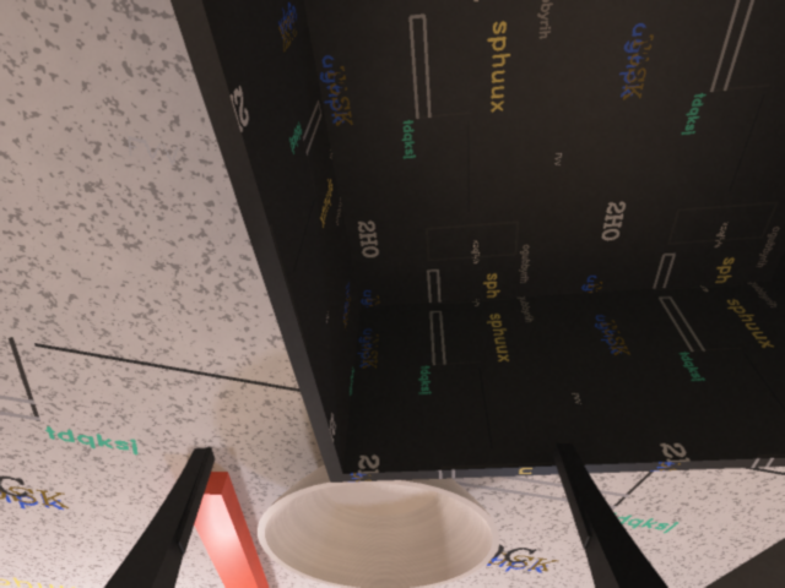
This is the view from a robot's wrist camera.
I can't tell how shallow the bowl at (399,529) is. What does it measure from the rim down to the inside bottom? 3.5 centimetres.
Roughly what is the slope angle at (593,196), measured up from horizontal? 0 degrees.
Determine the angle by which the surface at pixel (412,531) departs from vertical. 43 degrees.
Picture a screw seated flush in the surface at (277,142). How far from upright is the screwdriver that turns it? 90 degrees.
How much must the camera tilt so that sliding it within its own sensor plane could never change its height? 39 degrees.
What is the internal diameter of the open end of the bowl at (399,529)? 12.7 centimetres.
